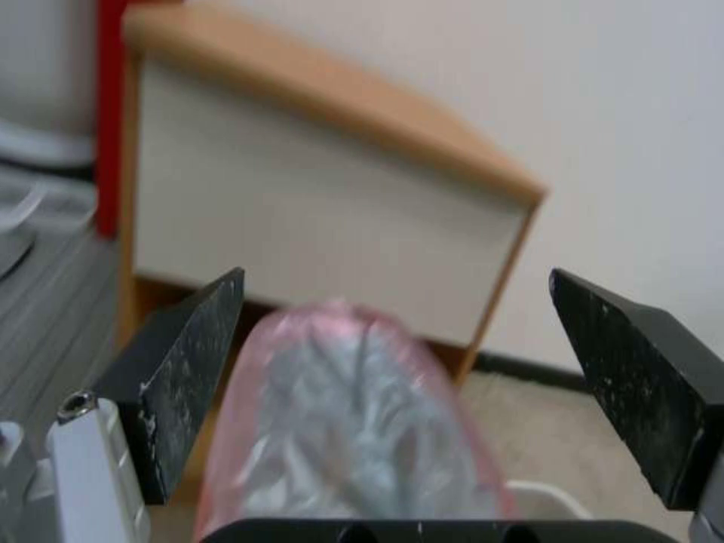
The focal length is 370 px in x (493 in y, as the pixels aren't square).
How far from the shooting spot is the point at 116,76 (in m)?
0.69

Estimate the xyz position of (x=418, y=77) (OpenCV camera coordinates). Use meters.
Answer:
(0.100, -0.263, 0.665)

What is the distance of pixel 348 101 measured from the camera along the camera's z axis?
0.30 meters

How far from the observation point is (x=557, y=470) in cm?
82.6

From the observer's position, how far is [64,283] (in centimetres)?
68.2

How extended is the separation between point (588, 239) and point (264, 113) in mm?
858

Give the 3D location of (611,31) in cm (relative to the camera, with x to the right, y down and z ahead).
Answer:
(47.4, -34.4, 69.8)

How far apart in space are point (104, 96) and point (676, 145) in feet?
3.98

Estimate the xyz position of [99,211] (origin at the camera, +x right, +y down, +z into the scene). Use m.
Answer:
(-0.569, -0.098, 0.792)

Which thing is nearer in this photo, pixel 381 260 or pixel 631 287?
pixel 381 260

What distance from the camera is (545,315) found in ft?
3.15

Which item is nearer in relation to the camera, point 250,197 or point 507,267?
point 250,197

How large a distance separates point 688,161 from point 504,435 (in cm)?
64.1

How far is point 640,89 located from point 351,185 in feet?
2.47

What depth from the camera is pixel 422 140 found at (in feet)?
1.04

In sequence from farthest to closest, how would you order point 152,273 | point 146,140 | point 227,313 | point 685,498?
1. point 152,273
2. point 146,140
3. point 227,313
4. point 685,498

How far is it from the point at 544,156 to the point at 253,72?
0.69 meters

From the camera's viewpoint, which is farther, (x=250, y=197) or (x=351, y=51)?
(x=351, y=51)

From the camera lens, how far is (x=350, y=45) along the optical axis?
62.4 cm

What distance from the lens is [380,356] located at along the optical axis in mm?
296

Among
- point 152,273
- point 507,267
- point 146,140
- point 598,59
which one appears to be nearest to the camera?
point 146,140

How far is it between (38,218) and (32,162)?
126 mm

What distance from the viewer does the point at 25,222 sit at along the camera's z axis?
29.32 inches
